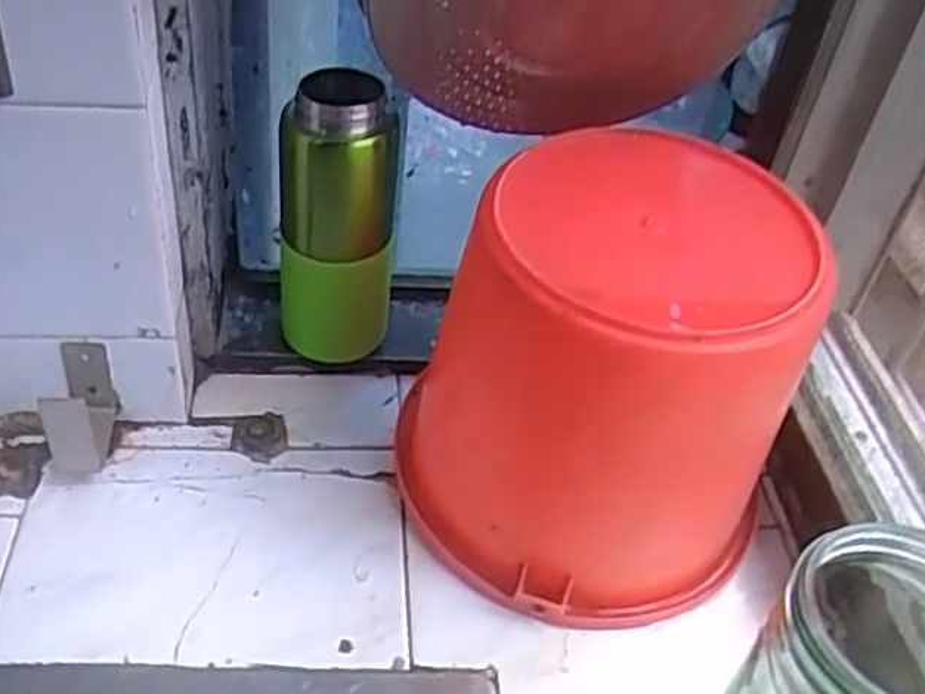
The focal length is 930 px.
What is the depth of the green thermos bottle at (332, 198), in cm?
60.1
